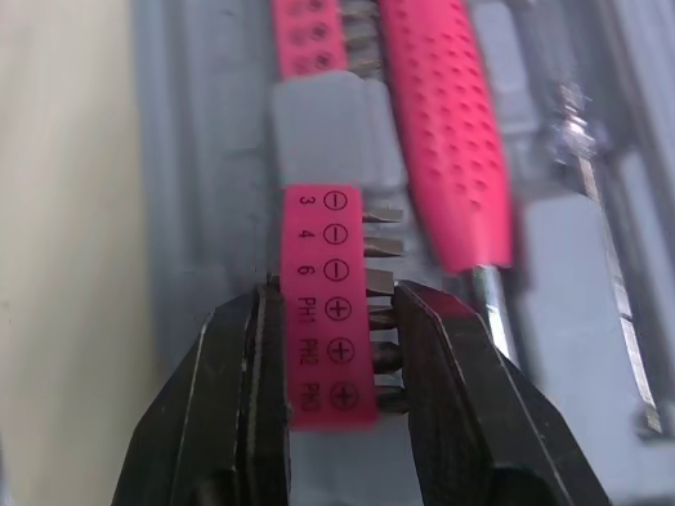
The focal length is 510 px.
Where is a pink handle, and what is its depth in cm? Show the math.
Location: (456, 164)
Opposite edges: (398, 112), (489, 94)
Apparent size = √((489 − 398)² + (112 − 94)²) = 93 px
Real size ≈ 2.0 cm
Distance from the camera = focal length × real size / apparent size = 510 × 2.0 / 93 = 11.0 cm
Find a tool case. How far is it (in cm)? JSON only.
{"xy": [236, 131], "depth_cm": 12.2}
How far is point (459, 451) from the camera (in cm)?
6.3
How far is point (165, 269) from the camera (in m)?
0.12
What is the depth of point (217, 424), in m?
0.06
